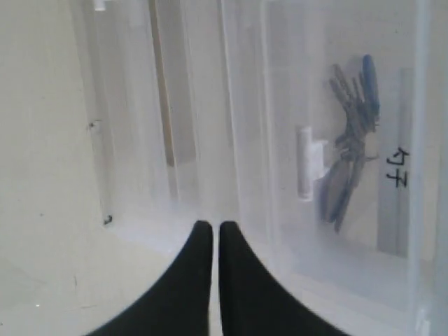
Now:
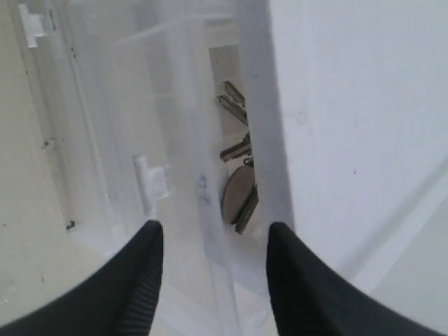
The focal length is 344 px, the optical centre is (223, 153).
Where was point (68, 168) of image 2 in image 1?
[110, 155]
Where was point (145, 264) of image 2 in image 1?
on the gripper
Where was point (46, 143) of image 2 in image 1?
[91, 125]
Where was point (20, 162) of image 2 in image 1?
[63, 143]
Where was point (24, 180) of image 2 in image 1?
[66, 165]
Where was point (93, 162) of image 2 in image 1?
[135, 151]
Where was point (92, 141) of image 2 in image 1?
[135, 127]
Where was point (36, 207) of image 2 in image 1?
[75, 196]
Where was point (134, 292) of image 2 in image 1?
on the gripper
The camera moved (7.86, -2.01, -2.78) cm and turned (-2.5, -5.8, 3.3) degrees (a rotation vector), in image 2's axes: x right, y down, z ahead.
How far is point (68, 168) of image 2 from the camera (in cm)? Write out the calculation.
In image 1: (110, 155)
Lens distortion: small
Without the rotation = (110, 155) rotated by (2.5, 5.8, -3.3) degrees = (147, 145)
Disparity in x = 147 - 68 = 79 px
Pixels from centre = 147 - 223 = -76 px
Depth = (focal length * move right - pixels from centre * move ahead) / disparity = (344 * 7.86 - (-76) * (-2.78)) / 79 = (2703.84 - 211.28) / 79 = 2492.56 / 79 = 31.6 cm
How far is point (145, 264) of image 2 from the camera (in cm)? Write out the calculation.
In image 1: it moves with the camera, so can't triangulate
Estimated depth ≈ 9.0 cm
